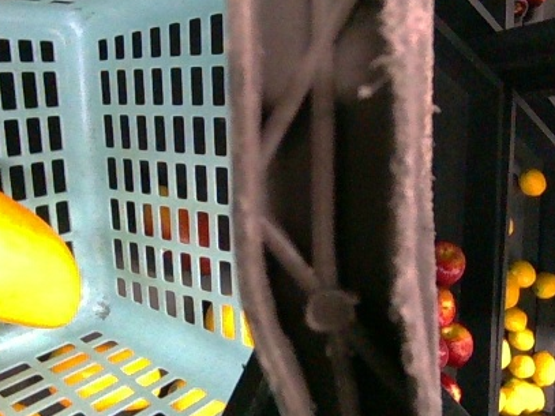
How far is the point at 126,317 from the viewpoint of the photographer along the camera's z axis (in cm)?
35.8

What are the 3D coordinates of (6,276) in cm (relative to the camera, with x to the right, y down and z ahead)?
(-12.3, 3.1, 24.4)

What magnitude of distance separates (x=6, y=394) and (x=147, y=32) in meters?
0.210

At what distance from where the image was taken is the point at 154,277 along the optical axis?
333mm

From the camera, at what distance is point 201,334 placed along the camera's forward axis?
32.2cm

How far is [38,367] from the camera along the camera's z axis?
1.024 feet

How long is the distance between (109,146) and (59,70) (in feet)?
0.177

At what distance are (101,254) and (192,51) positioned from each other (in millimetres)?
151

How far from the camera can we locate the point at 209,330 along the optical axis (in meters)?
0.317

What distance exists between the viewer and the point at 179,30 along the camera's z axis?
280 millimetres

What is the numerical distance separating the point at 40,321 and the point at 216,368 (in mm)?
99

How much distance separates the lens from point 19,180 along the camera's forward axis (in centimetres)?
31.0

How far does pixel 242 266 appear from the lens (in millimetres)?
78

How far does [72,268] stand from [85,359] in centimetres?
7.8

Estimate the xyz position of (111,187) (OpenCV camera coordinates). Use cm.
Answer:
(-10.4, -1.3, 33.7)

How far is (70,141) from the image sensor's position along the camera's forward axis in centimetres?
33.0

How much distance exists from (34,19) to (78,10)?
25 mm

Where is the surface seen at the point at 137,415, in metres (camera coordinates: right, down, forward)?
(-0.072, 0.106, 0.279)
